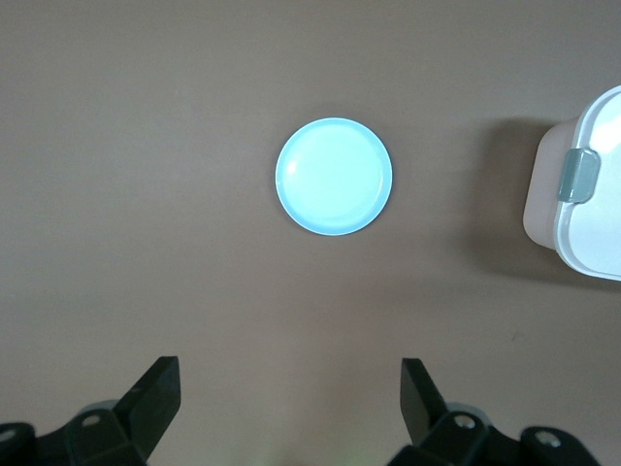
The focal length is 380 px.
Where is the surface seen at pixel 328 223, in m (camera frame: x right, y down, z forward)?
(0.024, -0.022, 0.620)

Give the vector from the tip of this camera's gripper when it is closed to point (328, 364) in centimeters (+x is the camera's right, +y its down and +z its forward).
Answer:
(3.6, 16.1, 49.5)

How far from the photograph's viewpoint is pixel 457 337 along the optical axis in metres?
0.646

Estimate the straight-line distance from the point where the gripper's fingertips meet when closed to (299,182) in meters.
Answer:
0.474

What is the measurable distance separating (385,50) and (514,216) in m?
0.341

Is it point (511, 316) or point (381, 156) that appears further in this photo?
point (511, 316)

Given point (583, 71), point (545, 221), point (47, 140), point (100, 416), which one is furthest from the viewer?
point (47, 140)

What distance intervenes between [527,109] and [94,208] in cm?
73.2

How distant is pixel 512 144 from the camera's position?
602mm

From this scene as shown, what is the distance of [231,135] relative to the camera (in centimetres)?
61.4

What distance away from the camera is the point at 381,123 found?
1.985 ft

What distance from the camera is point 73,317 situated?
663 millimetres

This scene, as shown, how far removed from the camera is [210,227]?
635 mm

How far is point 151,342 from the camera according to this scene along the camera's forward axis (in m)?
0.664

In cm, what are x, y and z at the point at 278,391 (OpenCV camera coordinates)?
(-6.2, 27.5, 66.9)

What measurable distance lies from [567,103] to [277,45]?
1.536ft

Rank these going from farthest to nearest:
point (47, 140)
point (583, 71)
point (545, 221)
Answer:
point (47, 140)
point (583, 71)
point (545, 221)

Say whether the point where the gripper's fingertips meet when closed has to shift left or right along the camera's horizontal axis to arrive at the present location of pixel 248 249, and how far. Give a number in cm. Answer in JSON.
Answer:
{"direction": "left", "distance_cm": 9.9}

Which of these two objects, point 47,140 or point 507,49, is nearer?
point 507,49

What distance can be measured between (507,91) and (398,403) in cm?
55.4

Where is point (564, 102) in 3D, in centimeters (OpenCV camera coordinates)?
(39.8, -21.4, 59.1)

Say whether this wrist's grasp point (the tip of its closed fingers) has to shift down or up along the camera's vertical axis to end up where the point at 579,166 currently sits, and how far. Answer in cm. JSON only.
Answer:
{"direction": "up", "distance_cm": 14.7}

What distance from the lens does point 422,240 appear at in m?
0.627

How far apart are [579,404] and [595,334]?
129 mm

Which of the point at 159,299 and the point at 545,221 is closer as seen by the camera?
the point at 545,221

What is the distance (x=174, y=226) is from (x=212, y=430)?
1.237ft

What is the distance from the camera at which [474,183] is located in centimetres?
61.2
